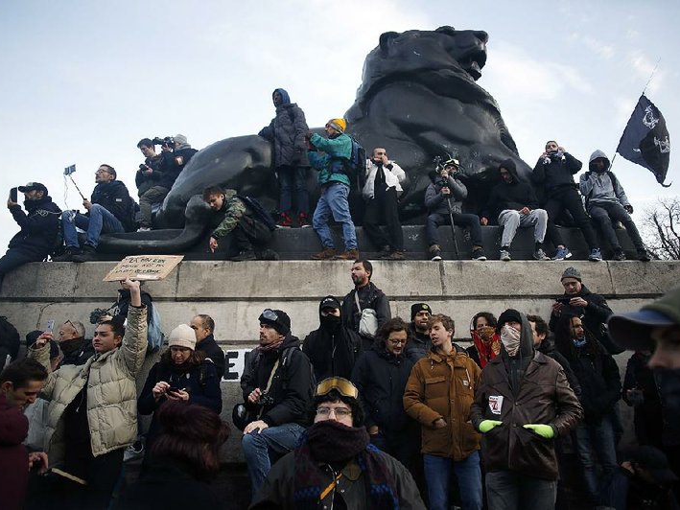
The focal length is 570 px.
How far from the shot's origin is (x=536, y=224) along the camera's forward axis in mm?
8049

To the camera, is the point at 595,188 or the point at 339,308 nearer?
the point at 339,308

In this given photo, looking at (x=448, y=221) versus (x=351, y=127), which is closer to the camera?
(x=448, y=221)

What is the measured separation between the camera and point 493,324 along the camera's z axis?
5.90 m

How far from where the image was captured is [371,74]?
34.1 feet

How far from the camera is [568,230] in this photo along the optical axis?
842cm

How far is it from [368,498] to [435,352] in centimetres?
206

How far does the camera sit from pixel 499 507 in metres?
3.92

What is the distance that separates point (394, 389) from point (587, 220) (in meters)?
4.83

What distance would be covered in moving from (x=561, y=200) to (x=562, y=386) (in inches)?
199

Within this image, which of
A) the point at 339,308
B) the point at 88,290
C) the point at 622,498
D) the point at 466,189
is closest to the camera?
the point at 622,498

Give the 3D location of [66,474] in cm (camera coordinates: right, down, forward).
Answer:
(-202, 162, 421)

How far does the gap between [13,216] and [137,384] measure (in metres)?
3.34

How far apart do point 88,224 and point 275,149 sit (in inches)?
116

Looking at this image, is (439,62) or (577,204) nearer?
(577,204)

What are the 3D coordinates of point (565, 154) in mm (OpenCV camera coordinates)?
(3487, -1551, 8831)

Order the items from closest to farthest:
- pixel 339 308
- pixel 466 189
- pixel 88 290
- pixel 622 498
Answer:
pixel 622 498 → pixel 339 308 → pixel 88 290 → pixel 466 189

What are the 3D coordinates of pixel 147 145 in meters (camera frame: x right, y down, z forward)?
(-3.97, -2.26, 11.75)

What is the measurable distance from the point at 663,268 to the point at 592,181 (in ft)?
5.44

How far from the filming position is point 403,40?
412 inches

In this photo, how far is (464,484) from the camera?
4356 mm

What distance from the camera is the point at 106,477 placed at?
4.47 m

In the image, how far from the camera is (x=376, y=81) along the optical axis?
33.7 ft
